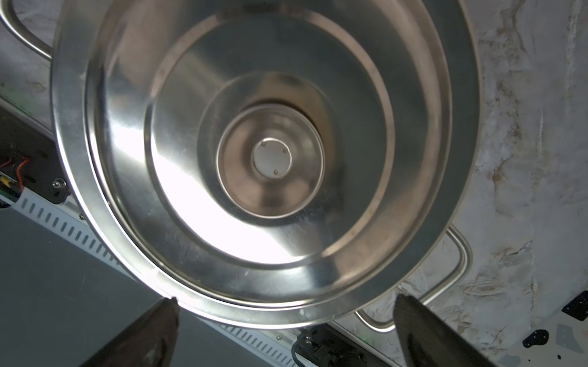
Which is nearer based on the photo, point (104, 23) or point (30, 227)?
point (104, 23)

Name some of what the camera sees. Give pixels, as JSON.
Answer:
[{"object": "knob", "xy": [272, 159]}]

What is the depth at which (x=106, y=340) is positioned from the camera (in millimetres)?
383

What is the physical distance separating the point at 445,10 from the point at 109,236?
25.4cm

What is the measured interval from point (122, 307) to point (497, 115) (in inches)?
24.43

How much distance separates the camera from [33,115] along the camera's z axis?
28.2cm

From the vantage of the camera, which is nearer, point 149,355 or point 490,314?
point 149,355

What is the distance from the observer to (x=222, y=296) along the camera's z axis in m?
0.184

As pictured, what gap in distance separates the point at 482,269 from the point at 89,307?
2.101 feet

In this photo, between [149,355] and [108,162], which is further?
[108,162]

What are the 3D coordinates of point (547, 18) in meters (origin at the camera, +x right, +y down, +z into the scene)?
(0.313, -0.190, 0.285)

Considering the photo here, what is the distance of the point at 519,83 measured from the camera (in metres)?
0.304

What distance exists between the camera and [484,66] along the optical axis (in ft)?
0.971

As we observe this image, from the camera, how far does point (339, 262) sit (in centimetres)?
19.8

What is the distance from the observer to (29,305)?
358 millimetres

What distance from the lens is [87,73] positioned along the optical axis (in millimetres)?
139

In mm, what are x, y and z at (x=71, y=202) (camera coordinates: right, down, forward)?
(-313, 25, 314)

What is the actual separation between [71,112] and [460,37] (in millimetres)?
241
